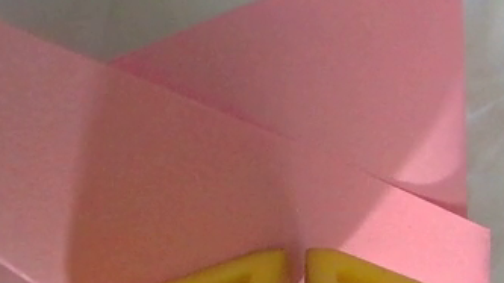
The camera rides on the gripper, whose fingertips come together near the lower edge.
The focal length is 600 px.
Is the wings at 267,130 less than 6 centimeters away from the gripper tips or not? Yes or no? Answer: Yes
